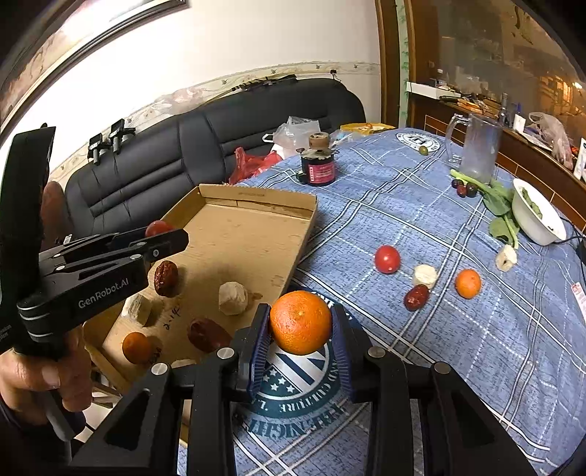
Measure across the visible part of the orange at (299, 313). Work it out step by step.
True span ≈ 3.3 cm
Opposite edges: (298, 290), (303, 355)
Apparent span = √((303 - 298)² + (355 - 290)²) = 65 px
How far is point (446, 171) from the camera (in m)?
0.389
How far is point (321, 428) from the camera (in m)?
0.140
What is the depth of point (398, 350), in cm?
17.8
